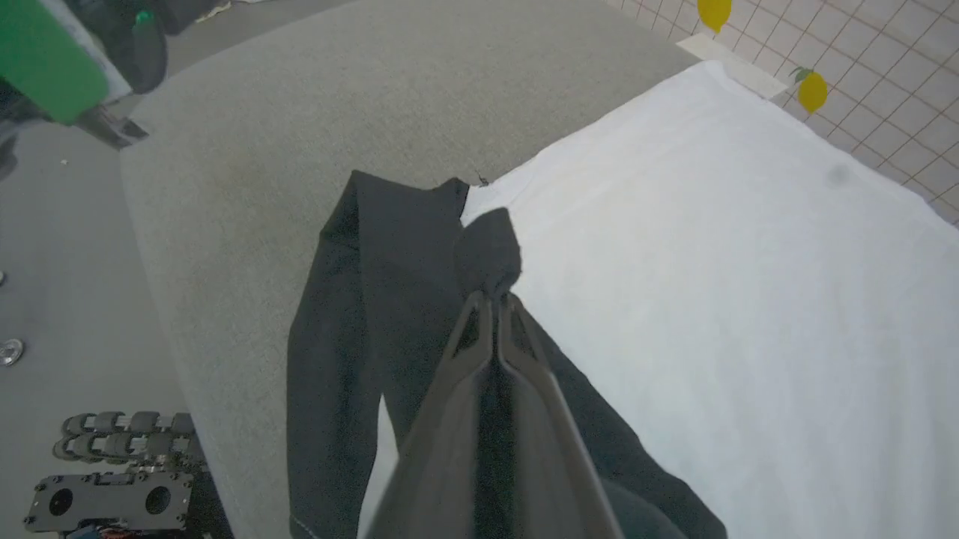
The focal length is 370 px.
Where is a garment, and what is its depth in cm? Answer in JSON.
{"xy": [380, 304], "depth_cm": 18.4}
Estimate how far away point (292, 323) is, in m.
0.202
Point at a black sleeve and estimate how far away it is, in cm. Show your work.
Position in the image: (331, 380)
Opposite edges: (288, 359), (369, 359)
Apparent span = 369 − 288 = 81 px
True span ≈ 4.3 cm
Distance = focal length × true span ÷ apparent span = 370 × 4.3 ÷ 81 = 19.6 cm
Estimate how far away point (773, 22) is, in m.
0.653
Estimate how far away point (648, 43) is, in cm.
34.3
